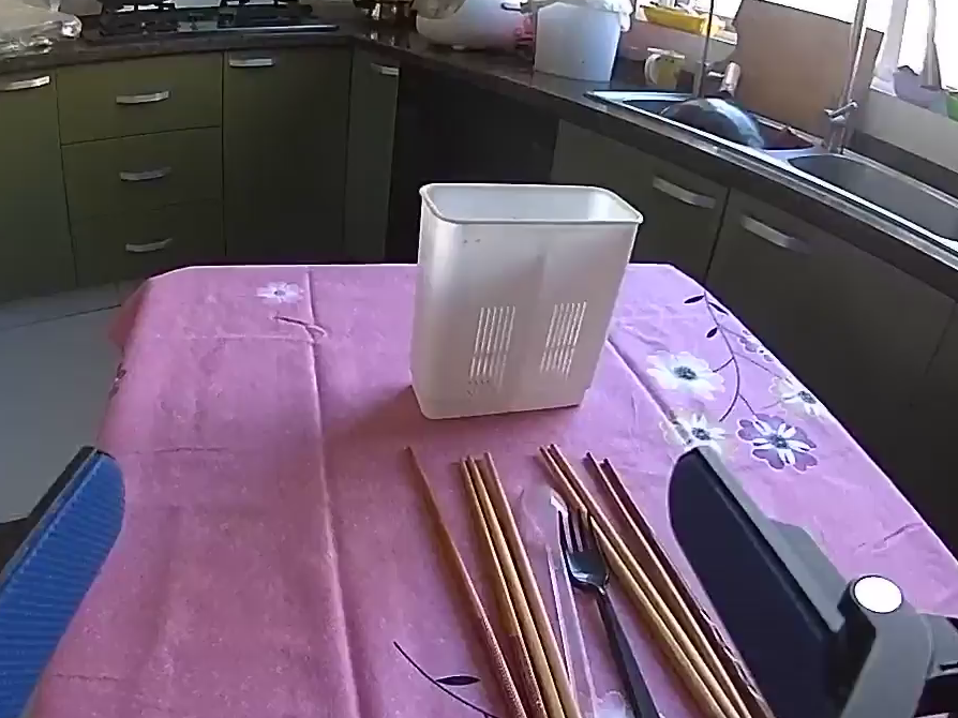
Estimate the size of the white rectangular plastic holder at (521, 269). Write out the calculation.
Physical size: about 16.3 cm
Edges: (518, 410), (532, 185)
Size in pixels = sqrt((532 - 518)^2 + (410 - 185)^2) = 225 px
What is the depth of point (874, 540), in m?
0.347
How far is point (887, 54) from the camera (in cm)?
110.0
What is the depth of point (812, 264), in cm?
80.2
